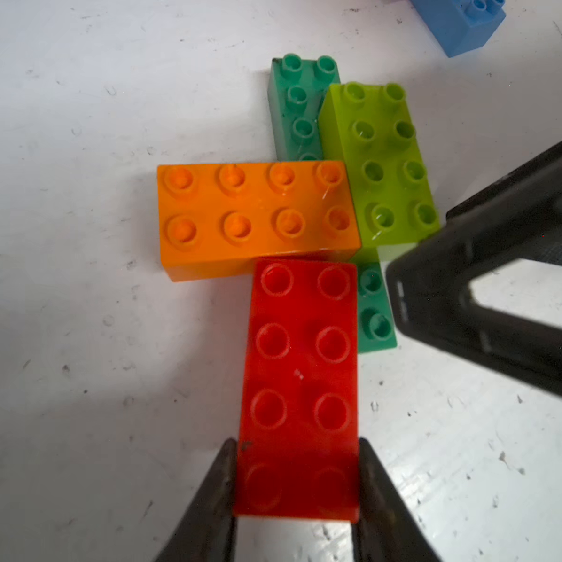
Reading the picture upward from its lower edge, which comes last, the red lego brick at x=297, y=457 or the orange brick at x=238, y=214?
The orange brick.
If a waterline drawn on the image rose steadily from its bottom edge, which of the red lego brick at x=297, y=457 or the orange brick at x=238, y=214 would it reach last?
The orange brick.
